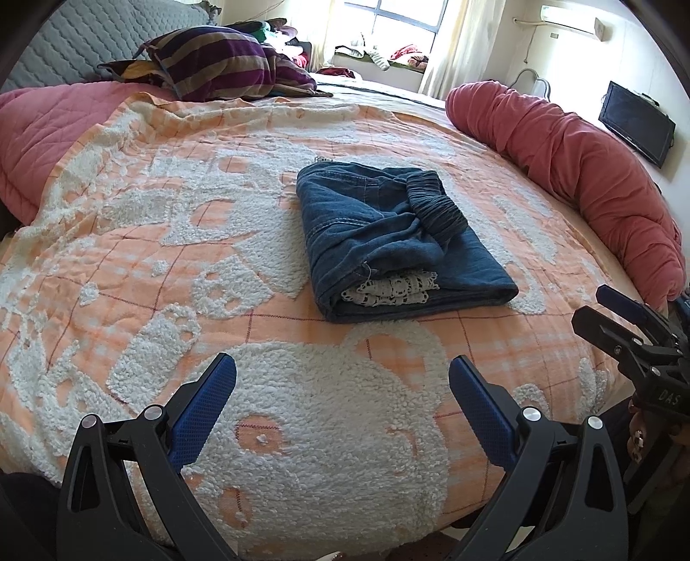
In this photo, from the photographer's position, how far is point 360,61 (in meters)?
1.961

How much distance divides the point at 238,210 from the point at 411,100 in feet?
4.085

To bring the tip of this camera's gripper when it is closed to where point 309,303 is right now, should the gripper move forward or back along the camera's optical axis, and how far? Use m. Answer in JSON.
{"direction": "forward", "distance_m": 0.059}

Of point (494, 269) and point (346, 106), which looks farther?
point (346, 106)

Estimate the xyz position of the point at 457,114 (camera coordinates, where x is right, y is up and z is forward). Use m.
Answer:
(0.416, 0.617, 0.753)

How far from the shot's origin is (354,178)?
253 mm

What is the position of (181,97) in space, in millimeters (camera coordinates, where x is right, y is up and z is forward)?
(-364, 422, 403)

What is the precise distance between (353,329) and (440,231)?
100 millimetres

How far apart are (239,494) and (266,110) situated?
0.584 meters

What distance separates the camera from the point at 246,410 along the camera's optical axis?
128 millimetres

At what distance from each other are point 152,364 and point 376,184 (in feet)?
0.809

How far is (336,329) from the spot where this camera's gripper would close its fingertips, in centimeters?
4.9

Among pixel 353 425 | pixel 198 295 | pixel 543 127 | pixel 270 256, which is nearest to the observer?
pixel 353 425

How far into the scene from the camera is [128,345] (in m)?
0.133

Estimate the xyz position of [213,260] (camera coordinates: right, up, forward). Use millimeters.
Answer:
(-107, 20, 202)

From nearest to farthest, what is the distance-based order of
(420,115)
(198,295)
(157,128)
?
(198,295)
(157,128)
(420,115)

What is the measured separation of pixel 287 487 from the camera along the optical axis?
10.7 cm

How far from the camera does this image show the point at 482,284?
0.197m

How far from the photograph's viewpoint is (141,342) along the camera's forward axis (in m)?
0.139

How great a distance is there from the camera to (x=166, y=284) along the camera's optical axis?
0.575 feet

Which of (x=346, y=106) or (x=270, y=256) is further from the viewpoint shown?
(x=346, y=106)

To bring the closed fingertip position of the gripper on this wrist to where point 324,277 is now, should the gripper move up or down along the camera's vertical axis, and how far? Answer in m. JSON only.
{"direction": "up", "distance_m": 0.039}

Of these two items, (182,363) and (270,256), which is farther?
(270,256)

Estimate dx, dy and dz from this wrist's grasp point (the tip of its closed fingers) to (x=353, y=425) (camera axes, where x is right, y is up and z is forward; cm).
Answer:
(0.6, -4.5, 0.5)

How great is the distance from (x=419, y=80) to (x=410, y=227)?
3.029 metres

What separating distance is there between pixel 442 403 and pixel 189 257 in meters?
0.225

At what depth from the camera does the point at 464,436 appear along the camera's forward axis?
138 millimetres
